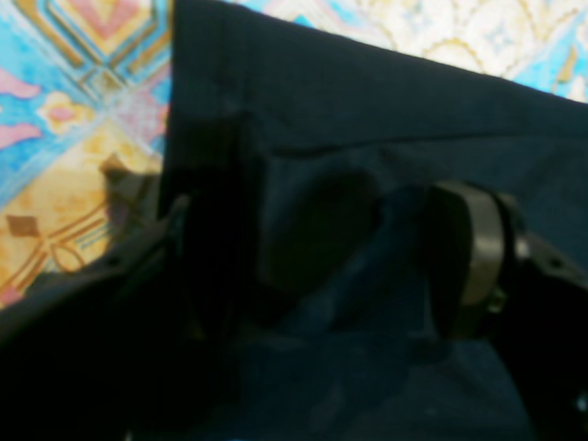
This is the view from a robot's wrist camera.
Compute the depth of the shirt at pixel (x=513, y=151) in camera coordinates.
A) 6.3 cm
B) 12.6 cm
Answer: B) 12.6 cm
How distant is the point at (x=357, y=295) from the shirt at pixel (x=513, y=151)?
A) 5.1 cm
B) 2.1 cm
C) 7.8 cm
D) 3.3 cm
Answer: C) 7.8 cm
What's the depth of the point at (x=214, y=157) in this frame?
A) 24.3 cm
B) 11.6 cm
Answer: B) 11.6 cm
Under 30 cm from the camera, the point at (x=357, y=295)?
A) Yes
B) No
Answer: A) Yes
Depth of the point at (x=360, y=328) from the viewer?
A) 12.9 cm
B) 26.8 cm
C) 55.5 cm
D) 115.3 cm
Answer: A) 12.9 cm
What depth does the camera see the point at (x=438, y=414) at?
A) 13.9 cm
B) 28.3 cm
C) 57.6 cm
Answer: A) 13.9 cm
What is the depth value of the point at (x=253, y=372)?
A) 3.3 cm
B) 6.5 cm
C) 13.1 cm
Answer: C) 13.1 cm
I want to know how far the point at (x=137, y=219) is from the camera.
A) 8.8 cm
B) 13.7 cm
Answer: B) 13.7 cm
